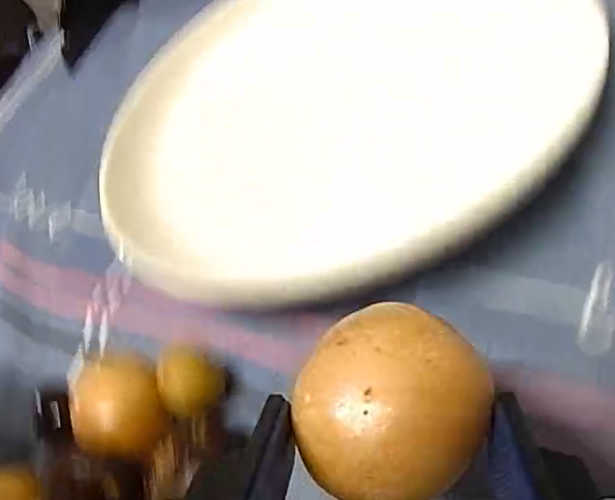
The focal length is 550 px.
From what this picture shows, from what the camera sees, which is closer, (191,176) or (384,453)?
(384,453)

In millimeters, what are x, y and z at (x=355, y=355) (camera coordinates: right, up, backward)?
(10, -22, -116)

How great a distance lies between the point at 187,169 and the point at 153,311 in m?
0.080

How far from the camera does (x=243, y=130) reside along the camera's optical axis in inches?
11.46

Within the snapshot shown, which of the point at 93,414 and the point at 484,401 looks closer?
the point at 484,401

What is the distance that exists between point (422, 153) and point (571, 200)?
6.6cm

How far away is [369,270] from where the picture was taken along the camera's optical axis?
0.563 ft

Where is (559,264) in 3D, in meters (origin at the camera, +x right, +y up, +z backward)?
(0.087, -0.005, -0.177)

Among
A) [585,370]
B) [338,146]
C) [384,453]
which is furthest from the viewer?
[338,146]

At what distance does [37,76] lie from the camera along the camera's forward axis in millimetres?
513

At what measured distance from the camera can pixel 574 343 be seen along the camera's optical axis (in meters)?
0.160

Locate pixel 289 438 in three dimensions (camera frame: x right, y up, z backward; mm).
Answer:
(-5, -41, -116)

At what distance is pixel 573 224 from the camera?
0.183 meters

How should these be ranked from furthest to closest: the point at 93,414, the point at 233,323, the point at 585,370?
the point at 233,323 → the point at 93,414 → the point at 585,370

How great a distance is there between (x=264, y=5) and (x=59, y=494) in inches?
11.68

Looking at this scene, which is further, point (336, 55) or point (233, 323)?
point (336, 55)

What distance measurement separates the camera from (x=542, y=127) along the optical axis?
0.191 m

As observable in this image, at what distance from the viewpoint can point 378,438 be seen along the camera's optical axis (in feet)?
0.347

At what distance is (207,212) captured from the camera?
0.263m

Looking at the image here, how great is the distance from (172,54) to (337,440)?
286 millimetres

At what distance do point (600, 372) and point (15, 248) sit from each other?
34.0 centimetres

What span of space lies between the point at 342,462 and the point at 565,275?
0.362 feet

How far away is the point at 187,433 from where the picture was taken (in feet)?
0.599
